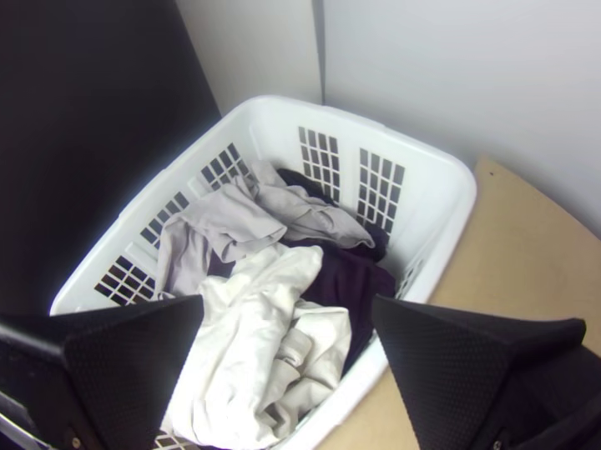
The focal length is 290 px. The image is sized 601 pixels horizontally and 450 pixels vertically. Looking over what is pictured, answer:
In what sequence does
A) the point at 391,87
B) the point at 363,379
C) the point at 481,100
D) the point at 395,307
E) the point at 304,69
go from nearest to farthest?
the point at 395,307 < the point at 363,379 < the point at 481,100 < the point at 391,87 < the point at 304,69

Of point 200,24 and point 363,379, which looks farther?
point 200,24

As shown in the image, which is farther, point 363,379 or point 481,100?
point 481,100

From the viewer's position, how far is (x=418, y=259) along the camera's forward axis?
35.7 centimetres

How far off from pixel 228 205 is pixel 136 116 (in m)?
0.607

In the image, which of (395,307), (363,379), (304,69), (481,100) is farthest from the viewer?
(304,69)

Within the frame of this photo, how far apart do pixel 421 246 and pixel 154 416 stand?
0.411m

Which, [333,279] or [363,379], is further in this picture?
[333,279]

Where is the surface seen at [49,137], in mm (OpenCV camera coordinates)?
(-697, -252, 548)

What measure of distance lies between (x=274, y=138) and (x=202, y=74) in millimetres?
654

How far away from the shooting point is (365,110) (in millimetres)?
602

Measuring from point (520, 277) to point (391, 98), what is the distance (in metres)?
0.421

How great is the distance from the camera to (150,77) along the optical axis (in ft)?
2.477

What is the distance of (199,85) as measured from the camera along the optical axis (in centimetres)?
93.5

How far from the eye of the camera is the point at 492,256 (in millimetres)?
272

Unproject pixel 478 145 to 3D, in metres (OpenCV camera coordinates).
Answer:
(0.332, -0.148, 0.447)

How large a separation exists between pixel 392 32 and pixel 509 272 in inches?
16.72

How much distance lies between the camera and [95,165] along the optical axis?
2.371 feet

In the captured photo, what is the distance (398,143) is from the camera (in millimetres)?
357

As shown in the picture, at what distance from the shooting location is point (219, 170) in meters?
0.486

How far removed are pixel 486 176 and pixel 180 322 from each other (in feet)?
1.278

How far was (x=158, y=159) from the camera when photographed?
93.0 cm

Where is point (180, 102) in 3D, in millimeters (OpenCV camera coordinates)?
(-424, -445, 902)
